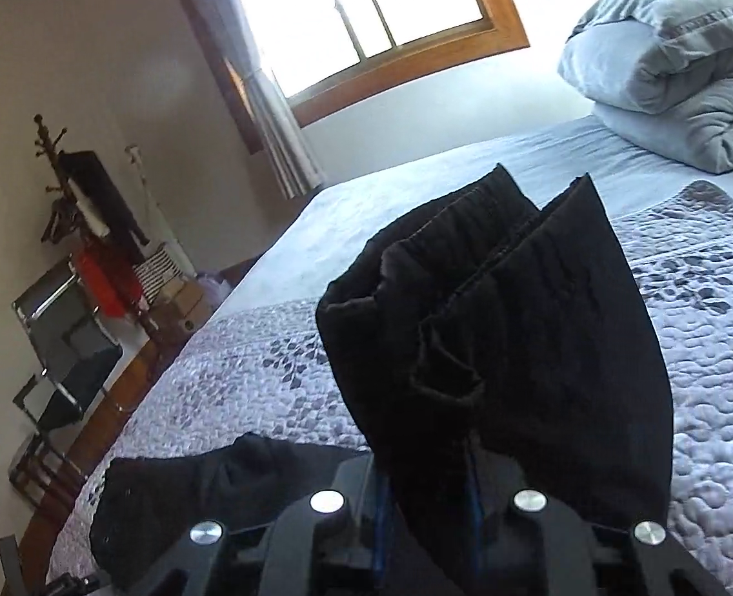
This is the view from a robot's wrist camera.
1. How do the surface at <261, 303> and the surface at <254, 234> compare, which is closer to the camera?
A) the surface at <254, 234> B) the surface at <261, 303>
B
2. Estimate the camera's range to the surface at <687, 194>.
A) 24 cm B) 49 cm
B
3. I'm trying to figure out if the surface at <355, 374> or the surface at <246, 412> is closer to the camera. Which?
A) the surface at <355, 374> B) the surface at <246, 412>
A
